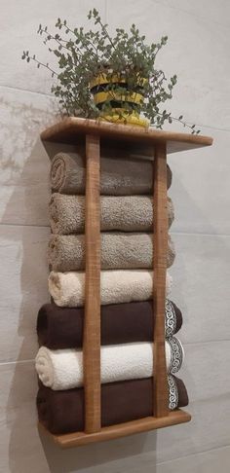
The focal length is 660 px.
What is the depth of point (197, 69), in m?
1.695
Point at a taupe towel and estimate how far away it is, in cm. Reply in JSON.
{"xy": [110, 251], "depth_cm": 138.0}
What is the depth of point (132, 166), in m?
1.416
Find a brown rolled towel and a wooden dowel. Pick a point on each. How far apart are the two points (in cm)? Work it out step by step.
Brown rolled towel: at (111, 403), depth ≈ 137.0 cm
Wooden dowel: at (92, 284), depth ≈ 134.3 cm
Difference in the image plane ≈ 25.2 cm
Depth difference = 137.0 - 134.3 = 2.7 cm
Distance = √(difference in the image plane² + depth difference²) = √(25.2² + 2.7²) = 25.3 cm
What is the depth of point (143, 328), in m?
1.415
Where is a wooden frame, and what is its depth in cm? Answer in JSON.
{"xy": [94, 272], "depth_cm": 134.4}
